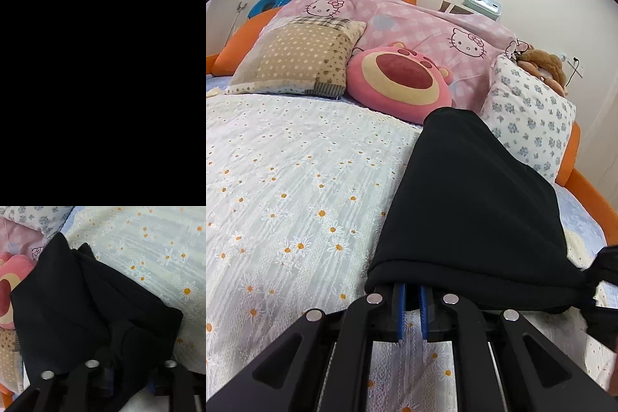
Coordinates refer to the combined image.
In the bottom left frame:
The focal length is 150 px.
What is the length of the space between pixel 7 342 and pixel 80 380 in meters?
0.67

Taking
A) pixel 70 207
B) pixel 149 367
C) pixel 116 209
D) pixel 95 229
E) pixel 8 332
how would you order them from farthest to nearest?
pixel 8 332, pixel 70 207, pixel 95 229, pixel 116 209, pixel 149 367

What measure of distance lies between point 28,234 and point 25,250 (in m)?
0.08

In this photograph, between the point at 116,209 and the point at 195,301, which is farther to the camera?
the point at 116,209

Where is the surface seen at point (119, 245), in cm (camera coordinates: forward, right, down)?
(17.2, 1.9, -8.0)

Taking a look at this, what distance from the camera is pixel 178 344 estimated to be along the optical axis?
104mm

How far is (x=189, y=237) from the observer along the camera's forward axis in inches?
4.08

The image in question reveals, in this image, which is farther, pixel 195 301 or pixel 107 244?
pixel 107 244

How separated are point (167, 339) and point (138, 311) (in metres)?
0.03

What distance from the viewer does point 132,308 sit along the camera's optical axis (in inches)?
4.91

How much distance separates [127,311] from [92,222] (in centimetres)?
18.5

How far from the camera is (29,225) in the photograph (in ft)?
1.44

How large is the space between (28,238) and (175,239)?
2.244ft

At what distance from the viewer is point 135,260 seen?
0.15m

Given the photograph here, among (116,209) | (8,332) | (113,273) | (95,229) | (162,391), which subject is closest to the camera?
(162,391)

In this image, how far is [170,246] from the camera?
0.393 feet

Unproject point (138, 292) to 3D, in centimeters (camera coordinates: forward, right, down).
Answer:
(13.0, 3.2, -1.5)

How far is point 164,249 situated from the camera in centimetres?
12.4

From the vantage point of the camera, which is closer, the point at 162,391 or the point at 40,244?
the point at 162,391

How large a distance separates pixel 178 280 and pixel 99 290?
0.08m

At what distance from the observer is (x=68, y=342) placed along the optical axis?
155mm

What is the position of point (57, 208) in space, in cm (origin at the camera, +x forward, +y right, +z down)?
(41.1, -17.9, -34.5)

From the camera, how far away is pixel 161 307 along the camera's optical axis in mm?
113
